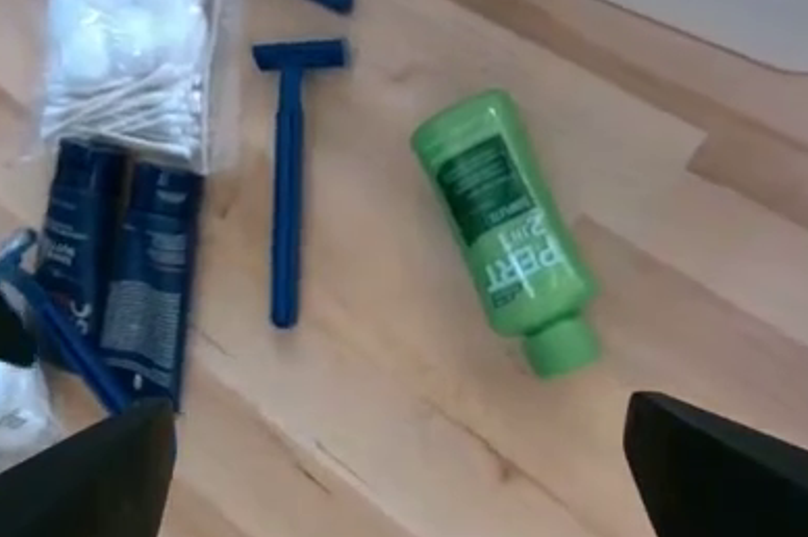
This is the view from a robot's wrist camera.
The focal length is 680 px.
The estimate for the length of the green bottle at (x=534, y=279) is 96mm.
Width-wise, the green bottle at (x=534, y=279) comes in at 34mm.
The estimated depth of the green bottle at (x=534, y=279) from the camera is 222mm.
